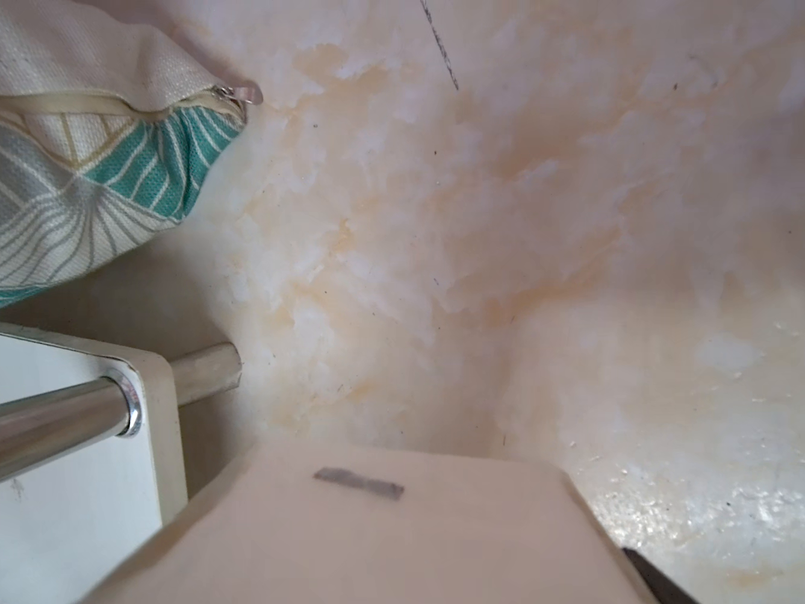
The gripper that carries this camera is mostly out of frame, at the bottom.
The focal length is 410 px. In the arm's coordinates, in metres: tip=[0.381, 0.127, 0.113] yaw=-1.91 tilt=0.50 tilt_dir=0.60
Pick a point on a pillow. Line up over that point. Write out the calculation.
Pillow: at (29, 129)
Going straight down, the gripper lands at: (501, 435)
Error right in the picture: about -0.166 m
Error up in the picture: about 0.118 m
Picture right, in the arm's axes = (cos(yaw), sin(yaw)) = (cos(-1.91), sin(-1.91)) = (-0.333, -0.943)
Picture up, in the arm's axes = (-sin(yaw), cos(yaw)) = (0.943, -0.333)
Move = error right * picture right + error up * picture up = -0.166 * (-0.333, -0.943) + 0.118 * (0.943, -0.333) = (0.167, 0.117) m
New position = tip + move = (0.381, 0.127) + (0.167, 0.117) = (0.548, 0.244) m
Distance to move = sqrt(0.167^2 + 0.117^2) = 0.204 m
Lined up before the move (within 0.02 m)? 0.204 >= 0.02, so no
